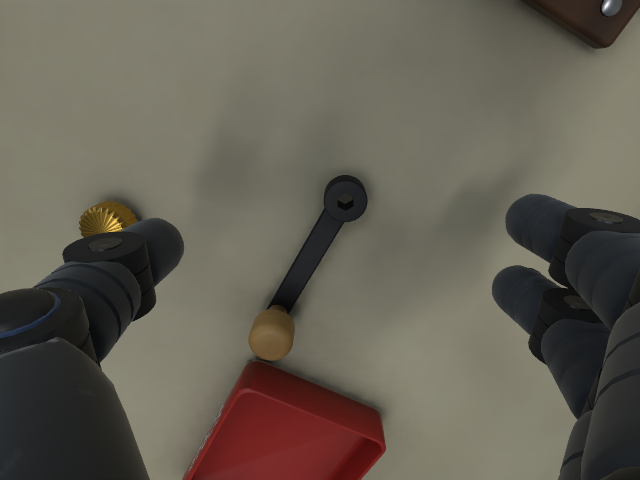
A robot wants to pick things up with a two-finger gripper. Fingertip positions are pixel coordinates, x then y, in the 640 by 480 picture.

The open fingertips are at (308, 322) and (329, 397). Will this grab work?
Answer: No

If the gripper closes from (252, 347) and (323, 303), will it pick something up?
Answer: Yes

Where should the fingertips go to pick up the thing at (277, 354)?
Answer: [[239, 307], [313, 323]]

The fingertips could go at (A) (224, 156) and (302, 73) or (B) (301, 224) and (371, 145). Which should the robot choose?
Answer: B

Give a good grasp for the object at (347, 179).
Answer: [[305, 199], [387, 192]]

